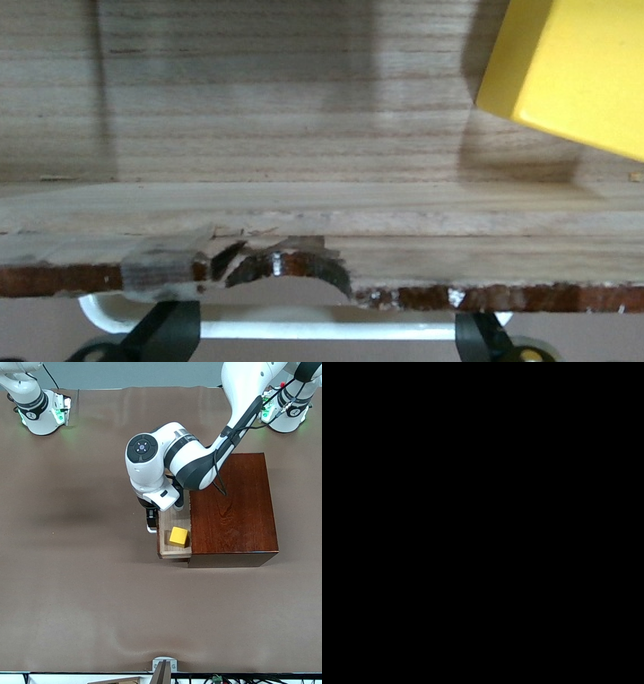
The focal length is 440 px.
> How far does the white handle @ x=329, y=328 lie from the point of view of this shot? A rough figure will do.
22 cm
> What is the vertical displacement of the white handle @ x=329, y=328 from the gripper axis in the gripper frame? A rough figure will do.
down by 4 cm
